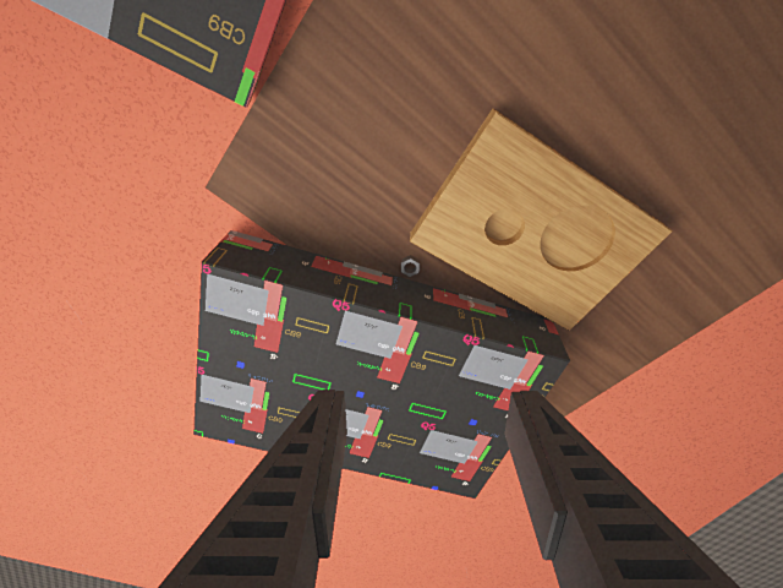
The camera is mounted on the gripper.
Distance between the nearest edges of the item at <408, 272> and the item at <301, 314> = 0.004 metres
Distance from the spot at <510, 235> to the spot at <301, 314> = 0.114 metres
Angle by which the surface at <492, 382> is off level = 0°
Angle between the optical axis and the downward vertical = 32°
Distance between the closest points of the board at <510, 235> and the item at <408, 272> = 0.011 metres
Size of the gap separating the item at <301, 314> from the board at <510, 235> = 0.003 metres
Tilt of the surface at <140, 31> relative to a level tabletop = 13°
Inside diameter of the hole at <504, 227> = 0.020 metres
